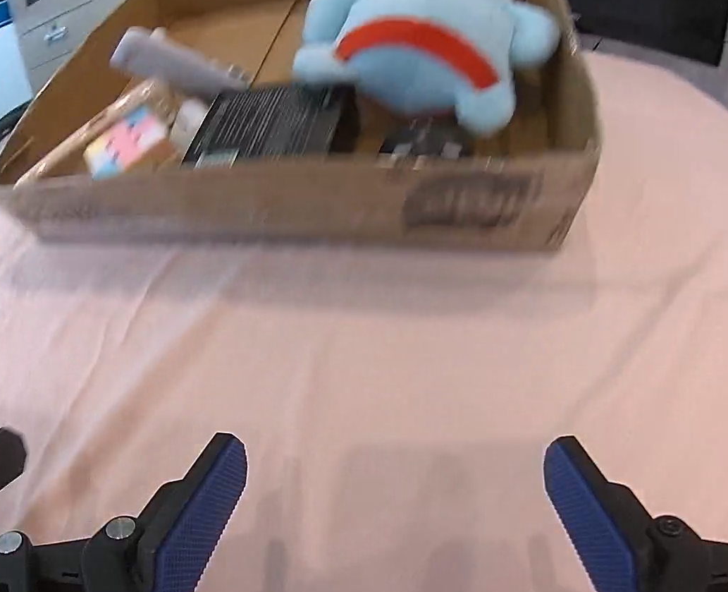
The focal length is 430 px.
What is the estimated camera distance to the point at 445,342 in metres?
0.187

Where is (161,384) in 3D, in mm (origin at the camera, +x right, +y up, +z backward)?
(-92, -39, -177)

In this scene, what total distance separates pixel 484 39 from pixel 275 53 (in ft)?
0.727

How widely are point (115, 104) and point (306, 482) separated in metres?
0.279

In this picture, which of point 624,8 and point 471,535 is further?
point 624,8

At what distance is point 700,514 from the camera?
0.112 meters

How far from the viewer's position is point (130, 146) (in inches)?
9.12

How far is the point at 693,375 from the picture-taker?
159 mm

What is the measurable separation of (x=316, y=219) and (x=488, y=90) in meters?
0.137

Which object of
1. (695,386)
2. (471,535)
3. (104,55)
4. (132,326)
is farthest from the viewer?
(104,55)

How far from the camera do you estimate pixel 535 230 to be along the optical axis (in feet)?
0.699

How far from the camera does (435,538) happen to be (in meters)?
0.126

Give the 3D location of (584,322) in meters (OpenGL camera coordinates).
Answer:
(0.107, -0.012, -0.190)

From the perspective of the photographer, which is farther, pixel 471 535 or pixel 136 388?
pixel 136 388

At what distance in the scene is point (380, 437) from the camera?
0.510 feet

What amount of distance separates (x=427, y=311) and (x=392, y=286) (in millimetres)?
24

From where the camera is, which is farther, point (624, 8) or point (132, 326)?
point (624, 8)

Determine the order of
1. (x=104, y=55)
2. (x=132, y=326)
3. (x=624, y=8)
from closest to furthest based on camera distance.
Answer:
1. (x=132, y=326)
2. (x=104, y=55)
3. (x=624, y=8)

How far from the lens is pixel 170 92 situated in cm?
26.5

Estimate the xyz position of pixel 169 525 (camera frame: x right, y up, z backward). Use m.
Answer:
(-0.039, -0.044, -0.069)

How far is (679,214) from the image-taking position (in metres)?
0.259

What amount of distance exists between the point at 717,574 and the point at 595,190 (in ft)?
0.956

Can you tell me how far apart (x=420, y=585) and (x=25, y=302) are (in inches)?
11.39
